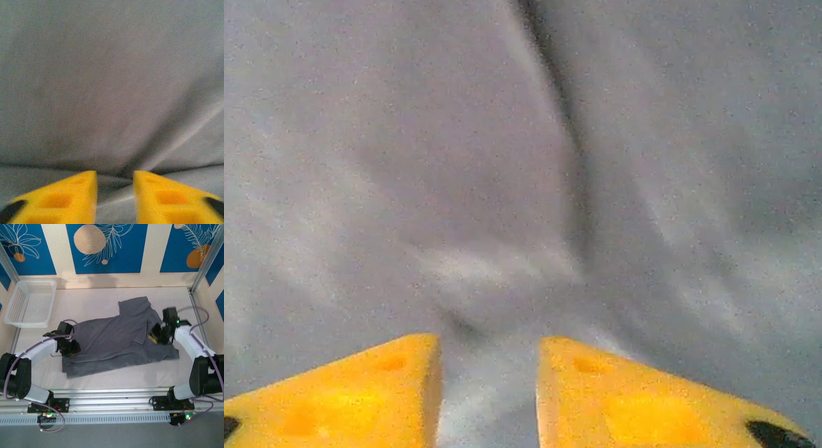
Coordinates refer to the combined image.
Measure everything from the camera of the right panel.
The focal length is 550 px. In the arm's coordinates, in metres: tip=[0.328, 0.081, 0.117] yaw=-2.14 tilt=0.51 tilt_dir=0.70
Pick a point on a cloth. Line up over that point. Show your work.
Cloth: at (388, 111)
Spot straight below the gripper: (641, 176)
Offset right in the image ≈ -0.108 m
Offset up in the image ≈ 0.011 m
Image right, in the arm's axes = (cos(yaw), sin(yaw)) = (cos(-2.14), sin(-2.14)) = (-0.539, -0.842)
Image up, in the arm's axes = (-sin(yaw), cos(yaw)) = (0.842, -0.539)
Move = offset right × image right + offset up × image up = -0.108 × (-0.539, -0.842) + 0.011 × (0.842, -0.539) = (0.067, 0.085) m
New position = tip + move = (0.328, 0.081) + (0.067, 0.085) = (0.395, 0.166) m
Distance to move = √(0.067² + 0.085²) = 0.108 m
Lined up to begin with (within 0.02 m)? 0.108 ≥ 0.02, so no
